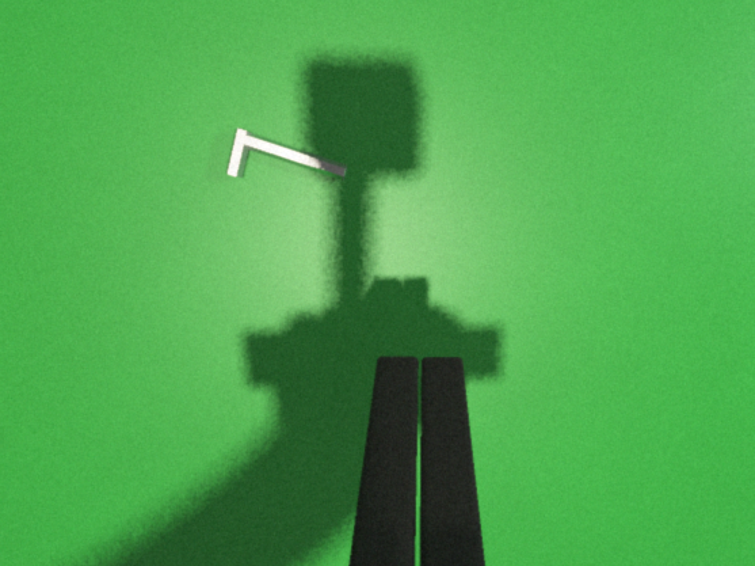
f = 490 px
(1) What's the forward offset of the hex key from the fingertips along the tool axis?
A: 148 mm
B: 43 mm
C: 277 mm
D: 80 mm
Solution: D
(2) Would you say pixel x=513, y=445 is less than 70 mm from the gripper's fingertips?
A: No
B: Yes
Solution: A
(3) Which one, up or down in the camera frame, makes the tool point straight at the hex key?
A: down
B: up
Solution: B
(4) Pixel x=277, y=380: offset from the fingertips, in the hand frame?
A: 57 mm left, 48 mm up, 57 mm forward
B: 57 mm left, 48 mm down, 57 mm forward
C: 57 mm right, 48 mm down, 57 mm forward
D: 57 mm right, 48 mm up, 57 mm forward
Solution: B
(5) What 3D move, in the hand's own frame, puts the fingertips on pixel x=156, y=170?
A: 92 mm right, 29 mm down, 78 mm forward
B: 92 mm left, 29 mm up, 78 mm forward
C: 92 mm right, 29 mm up, 78 mm forward
D: 92 mm left, 29 mm down, 78 mm forward
Solution: B
(6) Left or right of the gripper: the hex key?
A: right
B: left
Solution: B
